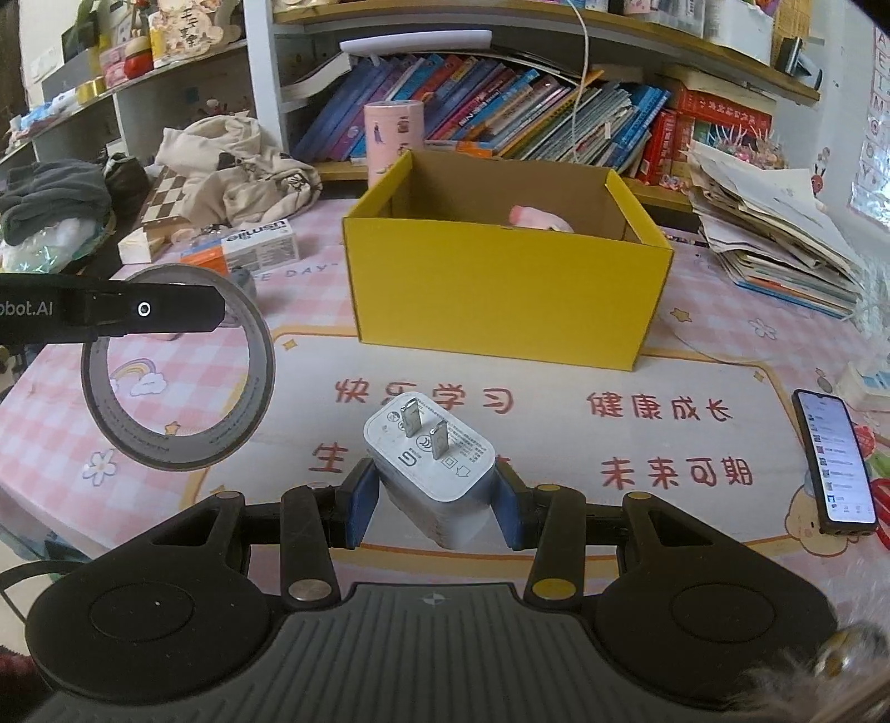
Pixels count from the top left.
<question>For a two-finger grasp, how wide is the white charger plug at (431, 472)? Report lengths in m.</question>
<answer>roughly 0.050 m</answer>
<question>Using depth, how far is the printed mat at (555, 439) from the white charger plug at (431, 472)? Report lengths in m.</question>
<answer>Just about 0.190 m.</answer>
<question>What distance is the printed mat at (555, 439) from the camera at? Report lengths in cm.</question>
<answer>That's 28.4 cm.</answer>
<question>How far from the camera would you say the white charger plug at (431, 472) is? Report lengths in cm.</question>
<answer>The white charger plug at (431, 472) sits about 11.7 cm away.</answer>
